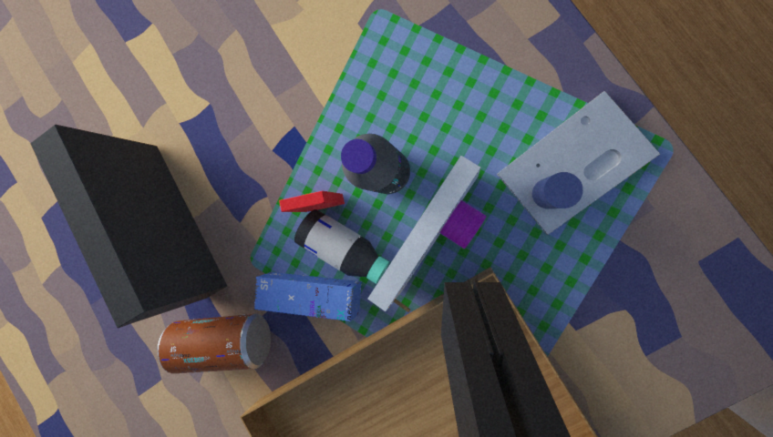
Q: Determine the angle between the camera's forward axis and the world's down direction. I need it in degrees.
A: 12 deg
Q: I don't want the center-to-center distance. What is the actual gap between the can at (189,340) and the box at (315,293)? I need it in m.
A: 0.010 m
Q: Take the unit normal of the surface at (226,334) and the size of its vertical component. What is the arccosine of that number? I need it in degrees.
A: 33 deg
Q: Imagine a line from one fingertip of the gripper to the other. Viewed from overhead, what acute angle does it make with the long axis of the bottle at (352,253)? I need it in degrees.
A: 30 deg
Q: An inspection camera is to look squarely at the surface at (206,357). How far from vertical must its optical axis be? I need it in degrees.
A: 11 deg
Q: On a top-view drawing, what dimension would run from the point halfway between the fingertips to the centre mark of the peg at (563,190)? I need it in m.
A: 0.100 m
